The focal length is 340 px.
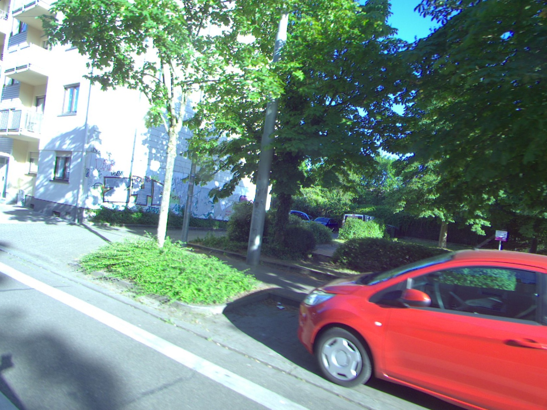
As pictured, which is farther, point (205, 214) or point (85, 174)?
point (205, 214)

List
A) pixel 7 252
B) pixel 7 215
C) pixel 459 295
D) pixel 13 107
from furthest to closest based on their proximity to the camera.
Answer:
1. pixel 13 107
2. pixel 7 215
3. pixel 7 252
4. pixel 459 295

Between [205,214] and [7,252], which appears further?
[205,214]

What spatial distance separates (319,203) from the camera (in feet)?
131

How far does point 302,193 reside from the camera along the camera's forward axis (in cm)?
1088

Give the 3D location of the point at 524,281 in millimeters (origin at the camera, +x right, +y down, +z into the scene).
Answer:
(2748, 805, 3639)

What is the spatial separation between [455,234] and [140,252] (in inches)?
1313

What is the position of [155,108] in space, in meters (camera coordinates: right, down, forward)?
(-2.22, -1.74, 6.44)

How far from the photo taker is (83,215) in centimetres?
1325

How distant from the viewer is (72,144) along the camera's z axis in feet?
46.0

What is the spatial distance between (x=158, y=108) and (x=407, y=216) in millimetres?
32213

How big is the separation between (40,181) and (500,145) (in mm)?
17205

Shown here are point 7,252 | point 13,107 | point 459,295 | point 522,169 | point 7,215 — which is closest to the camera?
point 459,295

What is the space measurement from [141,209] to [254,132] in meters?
7.90

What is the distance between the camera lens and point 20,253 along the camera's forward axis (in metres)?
7.30

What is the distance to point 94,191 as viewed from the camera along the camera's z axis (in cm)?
1345

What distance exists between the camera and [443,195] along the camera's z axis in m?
7.43

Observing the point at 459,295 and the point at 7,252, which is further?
the point at 7,252

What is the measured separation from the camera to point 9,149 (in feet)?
56.7

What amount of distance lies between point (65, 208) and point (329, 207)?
27898 mm

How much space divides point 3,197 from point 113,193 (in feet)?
27.2

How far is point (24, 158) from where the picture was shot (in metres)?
17.5

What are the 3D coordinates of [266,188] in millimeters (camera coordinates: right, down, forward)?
(-180, -388, 8341)
